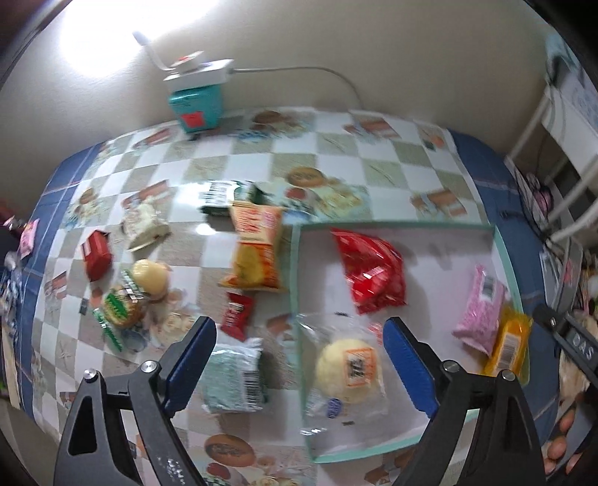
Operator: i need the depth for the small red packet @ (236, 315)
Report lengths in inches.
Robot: ~8.2 in
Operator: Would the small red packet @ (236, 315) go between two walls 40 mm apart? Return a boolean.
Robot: true
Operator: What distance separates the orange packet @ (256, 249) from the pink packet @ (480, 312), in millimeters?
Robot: ~245 mm
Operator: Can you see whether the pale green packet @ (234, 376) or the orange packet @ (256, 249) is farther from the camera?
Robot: the orange packet
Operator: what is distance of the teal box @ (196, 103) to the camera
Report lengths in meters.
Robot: ~0.293 m
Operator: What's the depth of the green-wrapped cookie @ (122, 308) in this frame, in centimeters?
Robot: ~19.6 cm
